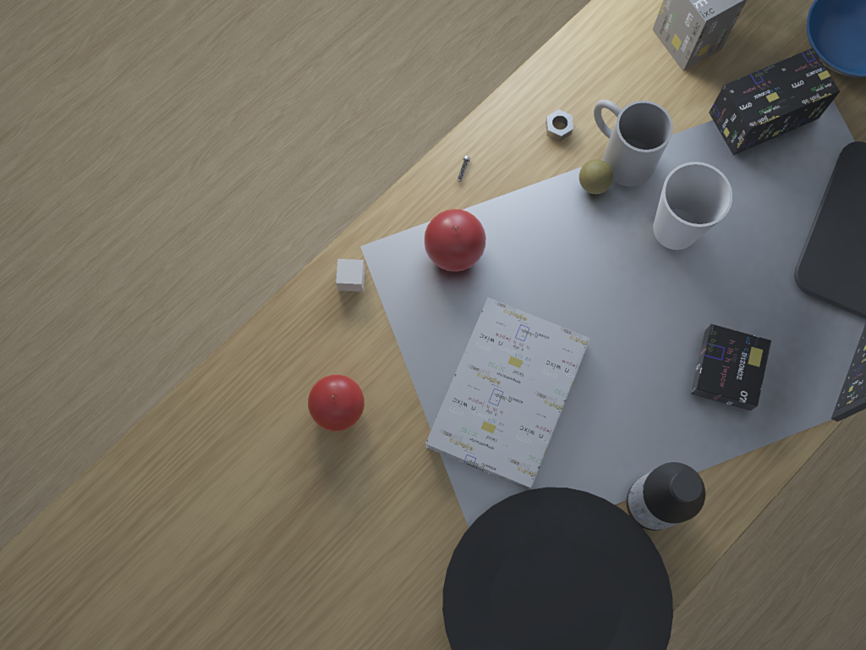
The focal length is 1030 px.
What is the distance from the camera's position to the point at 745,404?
1.21 meters

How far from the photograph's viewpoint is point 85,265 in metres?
2.09

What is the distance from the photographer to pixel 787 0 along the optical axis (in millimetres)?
1374

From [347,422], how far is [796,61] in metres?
0.70

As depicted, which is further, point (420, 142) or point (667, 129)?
point (420, 142)

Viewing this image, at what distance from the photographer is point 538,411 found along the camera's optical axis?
3.929 feet

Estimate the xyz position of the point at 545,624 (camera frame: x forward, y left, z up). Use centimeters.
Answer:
(115.7, -12.6, -33.6)

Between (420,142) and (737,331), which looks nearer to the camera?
(737,331)

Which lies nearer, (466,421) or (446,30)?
(466,421)

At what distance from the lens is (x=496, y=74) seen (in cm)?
220.3

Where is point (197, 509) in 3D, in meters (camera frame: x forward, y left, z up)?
(1.196, 0.273, -0.213)

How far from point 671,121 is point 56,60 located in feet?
4.96

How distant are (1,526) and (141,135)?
0.83m

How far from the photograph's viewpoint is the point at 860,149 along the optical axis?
51.37 inches

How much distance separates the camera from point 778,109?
4.099 ft

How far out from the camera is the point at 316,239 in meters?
2.10

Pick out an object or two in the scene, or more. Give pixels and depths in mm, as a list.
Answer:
- mug [640, 134]: 1297 mm

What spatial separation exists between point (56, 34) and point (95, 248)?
1.663 feet
